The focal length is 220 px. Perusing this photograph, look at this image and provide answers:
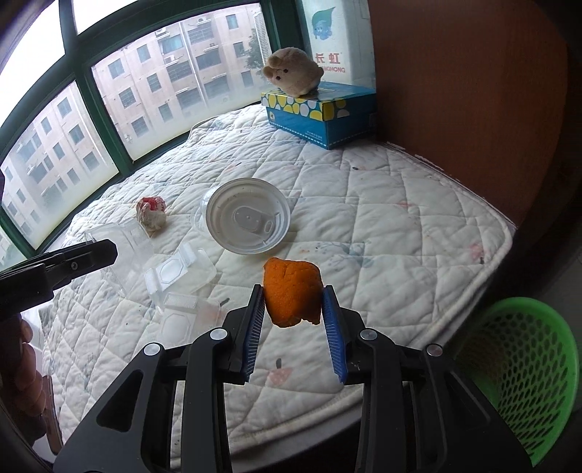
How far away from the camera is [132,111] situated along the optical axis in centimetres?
47.3

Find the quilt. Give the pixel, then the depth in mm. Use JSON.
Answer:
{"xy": [400, 203], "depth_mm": 253}

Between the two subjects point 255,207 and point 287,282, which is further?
point 255,207

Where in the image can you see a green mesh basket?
(524, 370)

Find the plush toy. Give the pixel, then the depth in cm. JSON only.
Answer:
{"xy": [293, 72], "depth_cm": 29.0}

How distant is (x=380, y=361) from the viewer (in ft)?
0.203

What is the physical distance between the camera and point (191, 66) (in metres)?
0.489

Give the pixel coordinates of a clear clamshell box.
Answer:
[181,282]

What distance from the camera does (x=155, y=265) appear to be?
265 millimetres

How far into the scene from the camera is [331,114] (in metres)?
0.314

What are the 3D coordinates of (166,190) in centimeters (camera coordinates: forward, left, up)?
(40.2, 26.0, 9.2)

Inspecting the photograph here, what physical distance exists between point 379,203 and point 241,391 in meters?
0.249

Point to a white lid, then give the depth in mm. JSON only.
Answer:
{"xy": [248, 215], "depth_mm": 257}

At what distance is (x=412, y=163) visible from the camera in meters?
0.302

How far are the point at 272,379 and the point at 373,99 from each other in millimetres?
437

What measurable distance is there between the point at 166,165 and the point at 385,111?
526mm

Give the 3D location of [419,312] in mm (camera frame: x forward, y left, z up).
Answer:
(164, -109, -67)

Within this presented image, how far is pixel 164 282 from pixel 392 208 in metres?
0.277

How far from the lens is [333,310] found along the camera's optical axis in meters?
0.096

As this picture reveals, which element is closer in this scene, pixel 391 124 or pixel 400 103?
pixel 400 103

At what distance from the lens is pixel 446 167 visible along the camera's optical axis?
27.2 cm

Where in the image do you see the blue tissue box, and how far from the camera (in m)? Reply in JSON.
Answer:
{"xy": [320, 112], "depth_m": 0.310}

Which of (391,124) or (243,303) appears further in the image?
(391,124)
